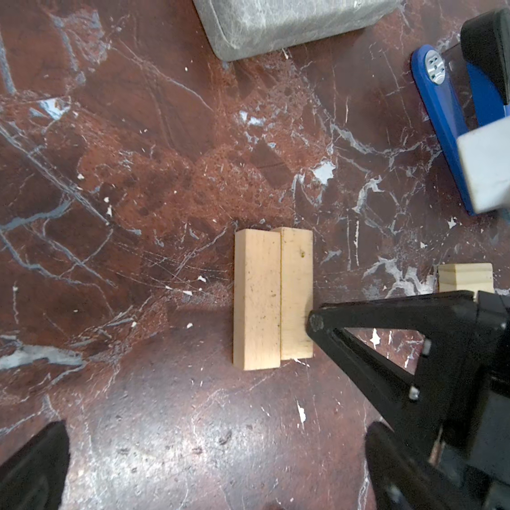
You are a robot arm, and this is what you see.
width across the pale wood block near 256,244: 0.03 m
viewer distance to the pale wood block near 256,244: 0.18 m
